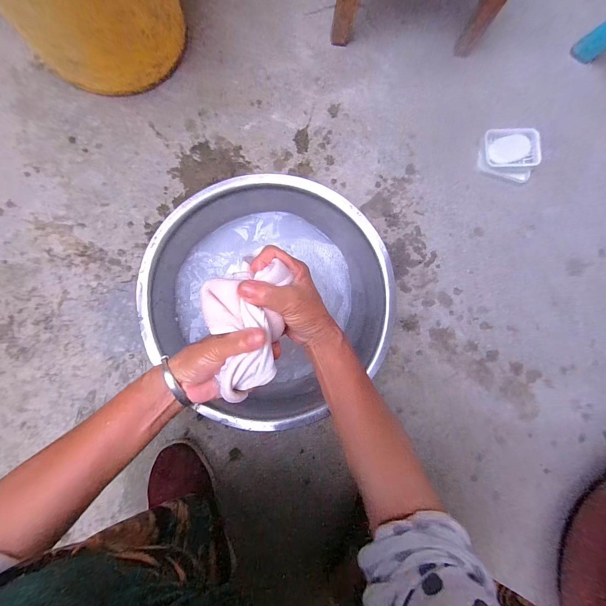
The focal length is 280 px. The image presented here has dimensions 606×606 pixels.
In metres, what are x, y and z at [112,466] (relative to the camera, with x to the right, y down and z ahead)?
(-0.173, 0.148, 0.253)

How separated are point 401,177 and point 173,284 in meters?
0.481

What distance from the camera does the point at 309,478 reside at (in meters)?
0.465

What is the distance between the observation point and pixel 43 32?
39.7 centimetres

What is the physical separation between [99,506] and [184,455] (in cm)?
16.1

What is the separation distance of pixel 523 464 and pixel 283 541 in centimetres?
47.6

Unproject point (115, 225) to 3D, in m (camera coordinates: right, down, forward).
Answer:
(-0.325, -0.135, 0.485)

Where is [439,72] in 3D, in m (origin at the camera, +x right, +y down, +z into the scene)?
(0.291, -0.491, 0.595)

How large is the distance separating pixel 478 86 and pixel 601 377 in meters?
0.666

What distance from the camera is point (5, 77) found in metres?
0.489

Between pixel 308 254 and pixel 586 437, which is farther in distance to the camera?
pixel 586 437

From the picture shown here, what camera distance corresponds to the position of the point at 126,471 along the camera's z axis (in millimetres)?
456

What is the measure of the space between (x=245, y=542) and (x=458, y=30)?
1035 millimetres

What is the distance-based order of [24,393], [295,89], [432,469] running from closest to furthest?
1. [24,393]
2. [432,469]
3. [295,89]

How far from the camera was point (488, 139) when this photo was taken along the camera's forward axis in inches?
22.01

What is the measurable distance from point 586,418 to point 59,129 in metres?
1.136

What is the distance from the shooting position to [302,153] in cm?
54.5

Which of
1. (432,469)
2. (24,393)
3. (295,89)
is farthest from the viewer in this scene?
(295,89)

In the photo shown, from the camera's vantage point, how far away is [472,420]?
0.538 m

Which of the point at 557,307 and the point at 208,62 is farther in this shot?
the point at 557,307

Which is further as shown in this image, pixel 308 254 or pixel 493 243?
pixel 493 243

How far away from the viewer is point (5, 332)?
44.4cm

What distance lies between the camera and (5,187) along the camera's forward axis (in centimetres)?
47.5
